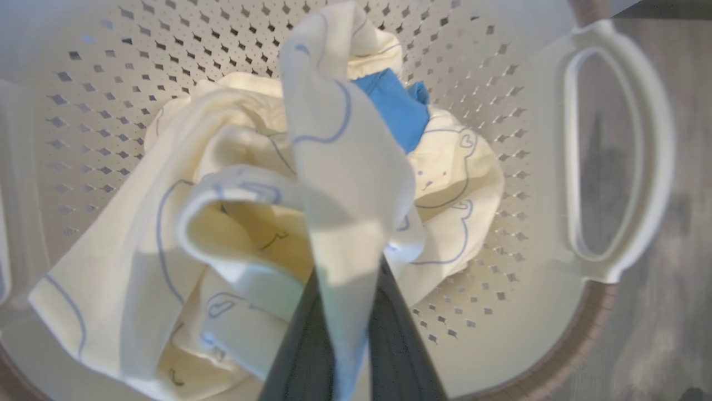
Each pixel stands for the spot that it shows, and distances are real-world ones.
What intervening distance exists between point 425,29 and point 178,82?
0.17 metres

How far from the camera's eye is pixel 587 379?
30.8 centimetres

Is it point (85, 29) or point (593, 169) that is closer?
point (85, 29)

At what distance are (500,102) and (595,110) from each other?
23.4 cm

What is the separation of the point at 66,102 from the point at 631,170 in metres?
0.52

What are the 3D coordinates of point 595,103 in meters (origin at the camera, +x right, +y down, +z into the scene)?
(0.270, -0.104, 0.293)

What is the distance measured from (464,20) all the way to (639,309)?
0.40 meters

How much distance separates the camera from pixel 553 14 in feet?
0.39

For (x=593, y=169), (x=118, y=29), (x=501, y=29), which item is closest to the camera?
(x=501, y=29)

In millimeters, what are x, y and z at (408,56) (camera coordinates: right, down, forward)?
(38, -100, 193)

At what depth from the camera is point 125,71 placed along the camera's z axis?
170 mm

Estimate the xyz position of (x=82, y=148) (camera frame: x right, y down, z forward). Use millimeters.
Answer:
(-171, -30, 163)

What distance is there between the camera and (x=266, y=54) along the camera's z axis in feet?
0.63

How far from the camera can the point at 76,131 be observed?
0.527ft

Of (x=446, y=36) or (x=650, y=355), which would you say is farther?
(x=650, y=355)

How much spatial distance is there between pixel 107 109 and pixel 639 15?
1.599 ft

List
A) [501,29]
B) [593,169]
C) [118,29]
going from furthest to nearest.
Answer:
[593,169] → [118,29] → [501,29]

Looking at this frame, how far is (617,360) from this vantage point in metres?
0.31

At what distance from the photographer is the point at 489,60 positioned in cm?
15.0

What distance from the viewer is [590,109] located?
0.29 meters

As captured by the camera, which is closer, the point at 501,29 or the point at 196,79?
the point at 501,29

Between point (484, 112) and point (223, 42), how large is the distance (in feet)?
0.58

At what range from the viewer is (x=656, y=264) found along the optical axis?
0.31m
